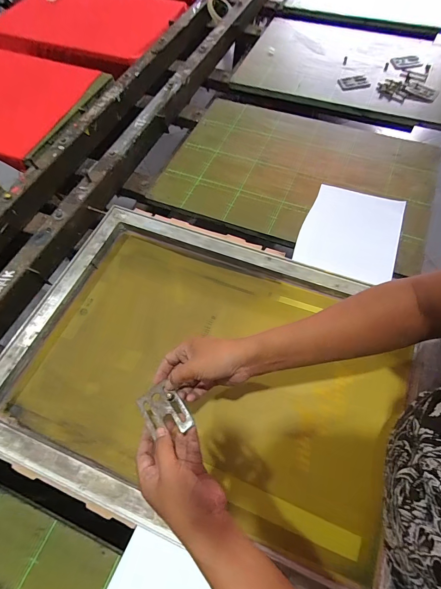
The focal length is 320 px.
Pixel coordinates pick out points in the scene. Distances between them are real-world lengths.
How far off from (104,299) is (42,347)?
12.7 cm

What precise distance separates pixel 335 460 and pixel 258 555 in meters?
0.193

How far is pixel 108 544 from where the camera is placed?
422 mm

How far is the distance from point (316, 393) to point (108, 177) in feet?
2.054

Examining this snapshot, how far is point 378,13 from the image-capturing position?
3.535 feet

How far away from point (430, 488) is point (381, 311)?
0.192m

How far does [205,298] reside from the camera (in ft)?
1.902

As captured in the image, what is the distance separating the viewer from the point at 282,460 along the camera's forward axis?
443mm

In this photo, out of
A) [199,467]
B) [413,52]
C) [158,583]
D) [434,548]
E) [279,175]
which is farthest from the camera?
[413,52]

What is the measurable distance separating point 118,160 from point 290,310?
52.2cm

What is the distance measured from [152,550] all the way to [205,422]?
19.4 cm

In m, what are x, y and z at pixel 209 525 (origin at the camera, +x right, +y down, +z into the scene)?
(-0.010, 0.220, 0.292)

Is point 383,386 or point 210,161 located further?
point 210,161

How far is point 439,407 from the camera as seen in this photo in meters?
0.324

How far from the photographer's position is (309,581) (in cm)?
35.9

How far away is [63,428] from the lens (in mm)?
489

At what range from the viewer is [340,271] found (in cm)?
62.7

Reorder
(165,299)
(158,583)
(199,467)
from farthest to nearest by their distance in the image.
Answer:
(165,299)
(158,583)
(199,467)

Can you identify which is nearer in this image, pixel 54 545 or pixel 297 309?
pixel 54 545

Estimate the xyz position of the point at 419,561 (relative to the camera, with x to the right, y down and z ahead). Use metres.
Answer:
(0.177, 0.237, 0.260)

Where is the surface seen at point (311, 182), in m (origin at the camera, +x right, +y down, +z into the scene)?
(0.210, -0.255, 0.727)

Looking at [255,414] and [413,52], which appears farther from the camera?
[413,52]

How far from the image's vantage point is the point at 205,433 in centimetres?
47.0
